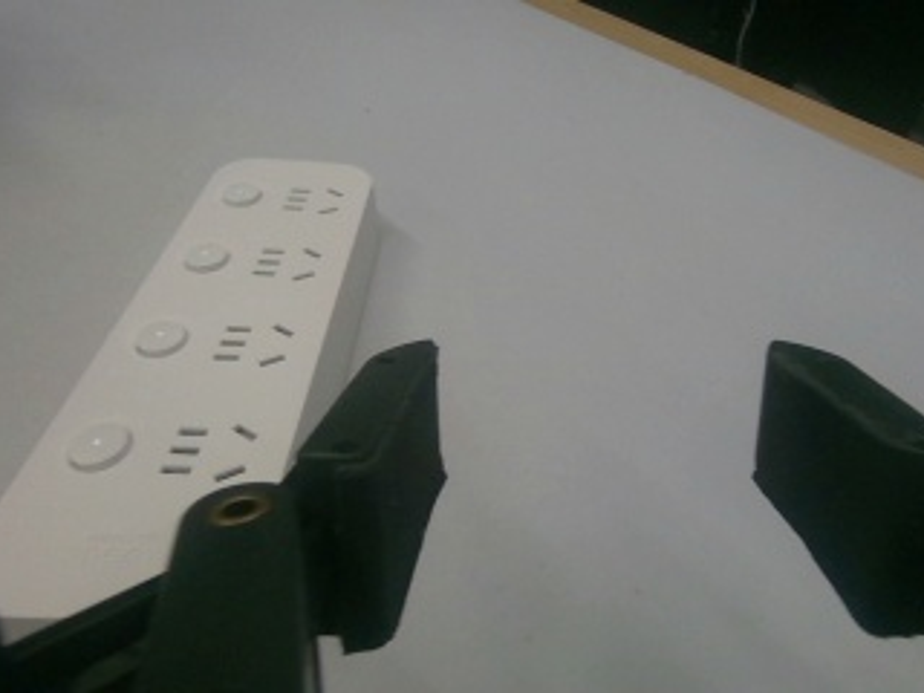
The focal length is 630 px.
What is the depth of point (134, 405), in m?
0.183
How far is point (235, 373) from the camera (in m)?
0.194
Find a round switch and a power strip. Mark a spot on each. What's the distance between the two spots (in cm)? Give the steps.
Round switch: pixel (99, 446), depth ~ 17.0 cm
Power strip: pixel (215, 379), depth ~ 19.2 cm
Gap across the image ~ 2.7 cm
Depth gap = 19.2 - 17.0 = 2.2 cm
Distance = sqrt(gap across the image**2 + depth gap**2) = sqrt(2.7**2 + 2.2**2) = 3.5 cm
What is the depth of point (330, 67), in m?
0.432
